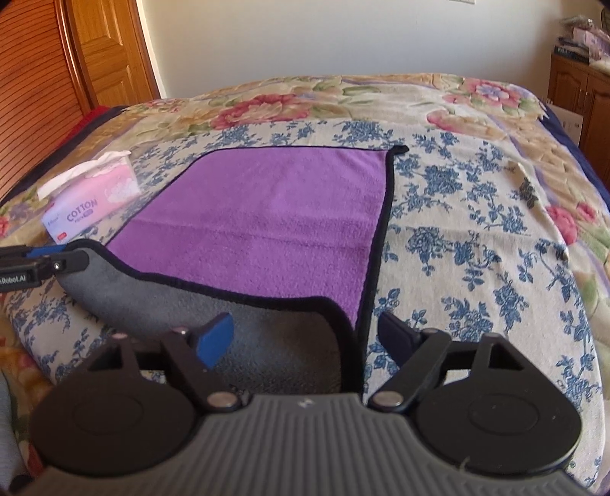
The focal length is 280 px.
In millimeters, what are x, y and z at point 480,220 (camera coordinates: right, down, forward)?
(168, -28, 234)

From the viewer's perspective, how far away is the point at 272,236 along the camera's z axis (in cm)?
24.0

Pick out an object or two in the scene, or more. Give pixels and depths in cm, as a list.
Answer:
- wooden door (111, 50): 108.3 cm

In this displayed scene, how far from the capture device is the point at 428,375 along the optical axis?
6.4 cm

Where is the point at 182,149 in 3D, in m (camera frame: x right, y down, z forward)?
(-0.234, -0.190, 0.473)

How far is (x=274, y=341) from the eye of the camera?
152mm

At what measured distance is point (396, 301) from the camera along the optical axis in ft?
0.61

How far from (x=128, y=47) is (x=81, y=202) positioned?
177.7 cm

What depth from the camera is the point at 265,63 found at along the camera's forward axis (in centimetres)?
141.1

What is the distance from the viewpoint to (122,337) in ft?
0.26

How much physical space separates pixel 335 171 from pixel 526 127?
20.42 inches

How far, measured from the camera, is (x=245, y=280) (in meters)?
0.21

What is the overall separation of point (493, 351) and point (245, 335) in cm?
13.1

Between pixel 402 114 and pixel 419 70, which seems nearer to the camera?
pixel 402 114

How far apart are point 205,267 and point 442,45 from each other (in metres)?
1.60

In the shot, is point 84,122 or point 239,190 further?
point 84,122

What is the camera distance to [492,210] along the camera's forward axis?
9.61 inches

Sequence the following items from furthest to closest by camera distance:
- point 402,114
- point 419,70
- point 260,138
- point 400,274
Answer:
point 419,70 > point 402,114 > point 260,138 > point 400,274
